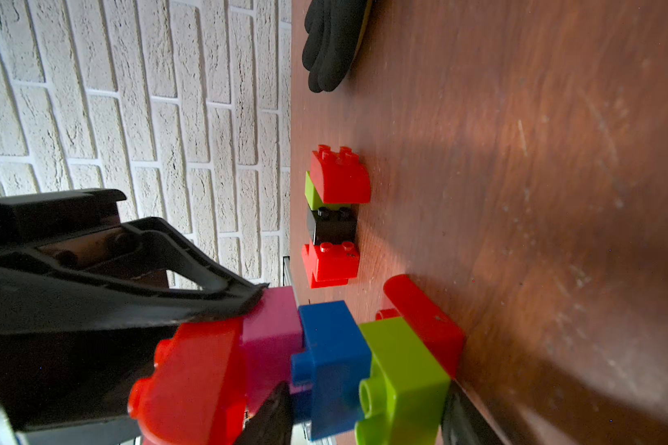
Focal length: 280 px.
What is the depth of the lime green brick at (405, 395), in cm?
8.5
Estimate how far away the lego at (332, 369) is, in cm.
9.0
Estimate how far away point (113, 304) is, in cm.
9.7
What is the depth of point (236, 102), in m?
0.56
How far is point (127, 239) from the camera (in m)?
0.14
